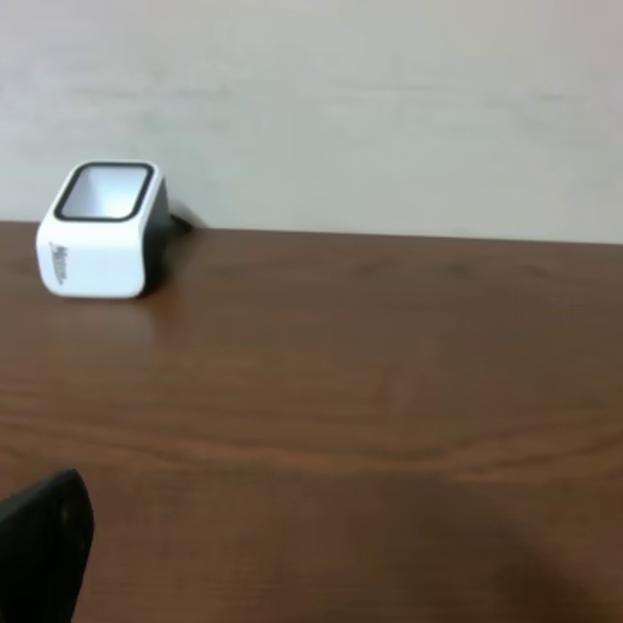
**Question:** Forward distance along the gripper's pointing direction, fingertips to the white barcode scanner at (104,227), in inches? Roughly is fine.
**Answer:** 14 inches.

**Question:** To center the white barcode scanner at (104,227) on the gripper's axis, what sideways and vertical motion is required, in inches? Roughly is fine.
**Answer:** 8 inches left, 2 inches down.

